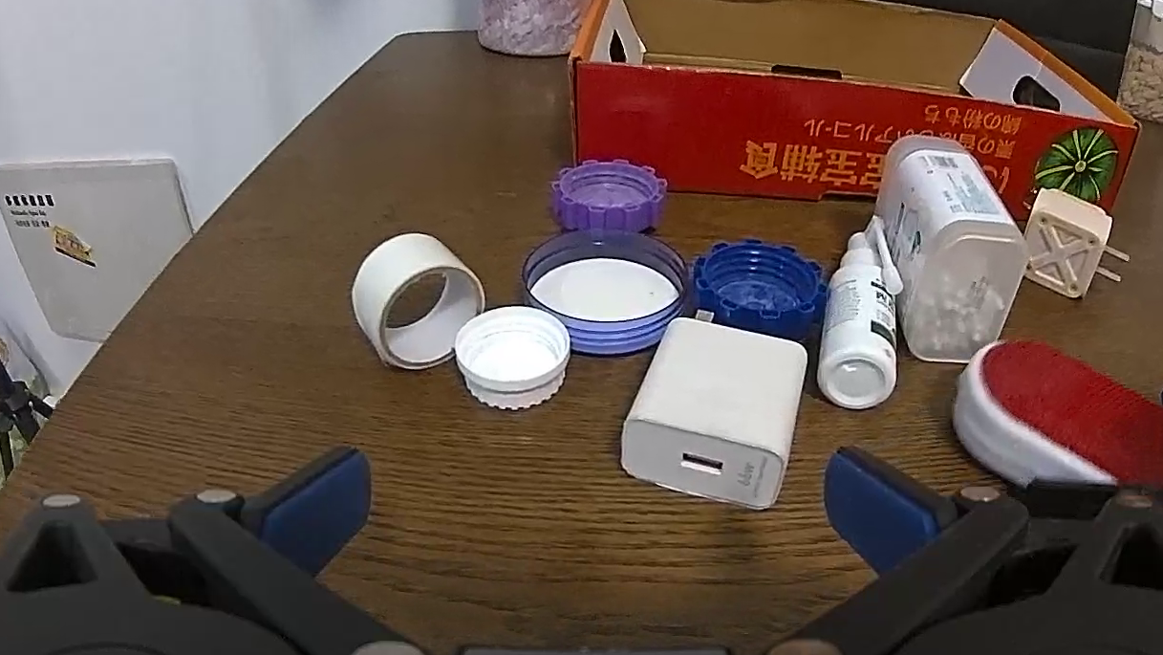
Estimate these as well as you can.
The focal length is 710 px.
Q: Is the width of the white charger greater than 3 cm? (Y/N)
A: Y
Q: Moving the white charger toward the blue lid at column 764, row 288: up or down, as seen in the picture?
A: up
Q: Which side of the image should the blue lid move toward to become horizontally centred?
A: left
